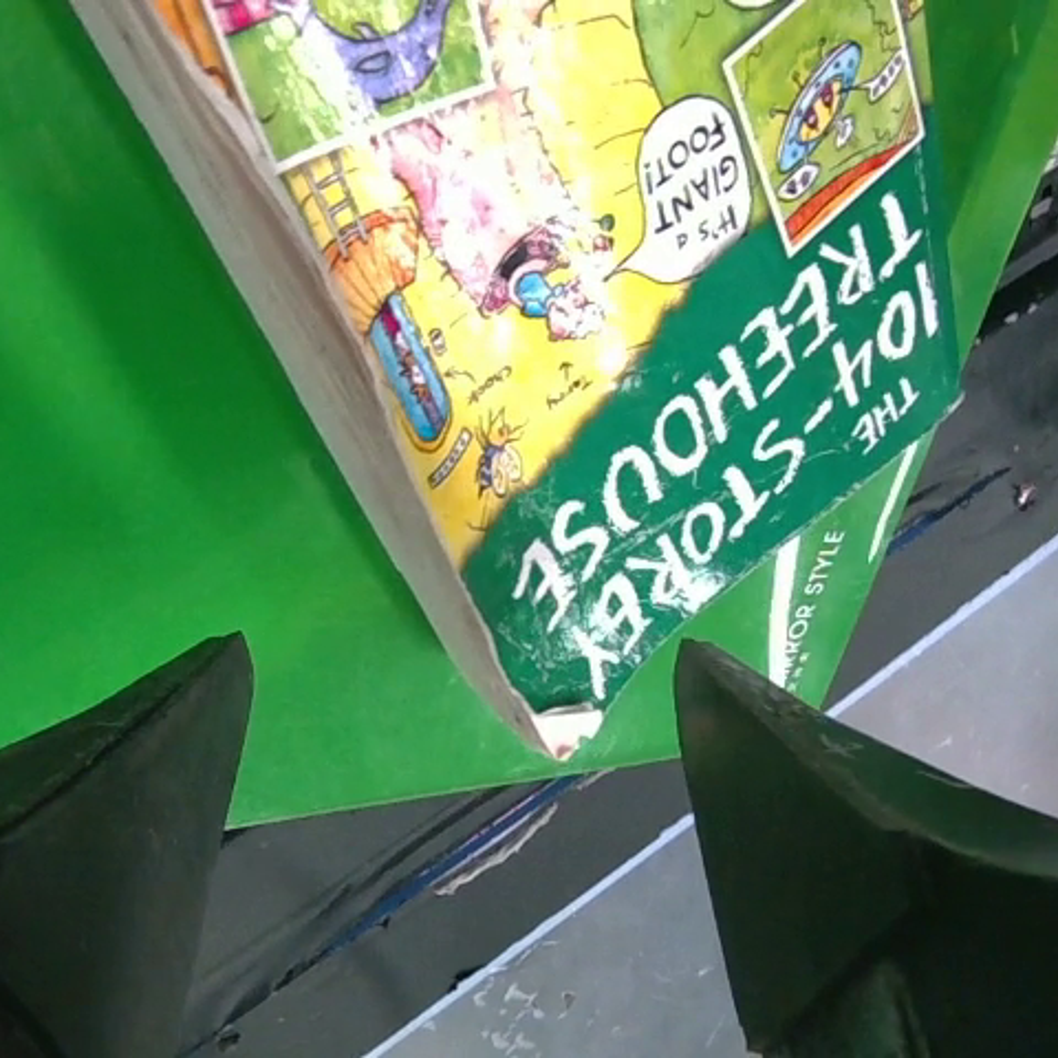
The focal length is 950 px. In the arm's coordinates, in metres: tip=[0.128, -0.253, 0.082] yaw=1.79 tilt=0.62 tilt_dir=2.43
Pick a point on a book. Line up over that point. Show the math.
Book: at (567, 210)
Where the gripper would land: (333, 523)
Gap right in the image ≈ 0.029 m
Gap up in the image ≈ 0.063 m
Image right, in the arm's axes = (cos(yaw), sin(yaw)) = (cos(1.79), sin(1.79)) = (-0.217, 0.976)
Image up, in the arm's axes = (-sin(yaw), cos(yaw)) = (-0.976, -0.217)
Move = gap right × image right + gap up × image up = 0.029 × (-0.217, 0.976) + 0.063 × (-0.976, -0.217) = (-0.068, 0.015) m
Target = tip + move = (0.128, -0.253) + (-0.068, 0.015) = (0.060, -0.238) m
Length of the move = √((-0.068)² + 0.015²) = 0.070 m
Lined up to begin with (within 0.02 m)? 0.070 ≥ 0.02, so no
